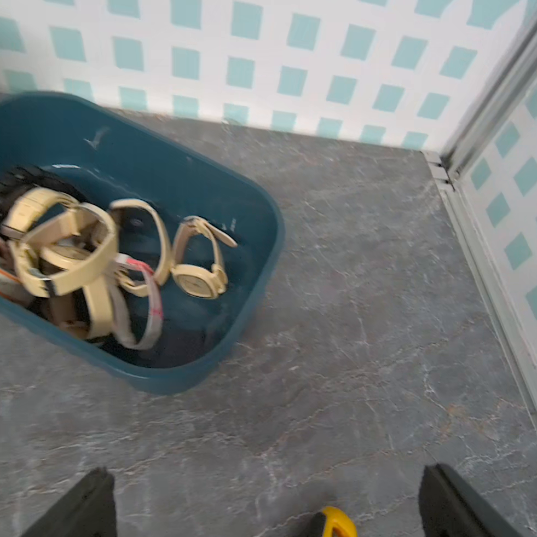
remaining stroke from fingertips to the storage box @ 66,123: 27.6 cm
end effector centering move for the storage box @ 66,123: 17.4 cm to the left, 6.5 cm up
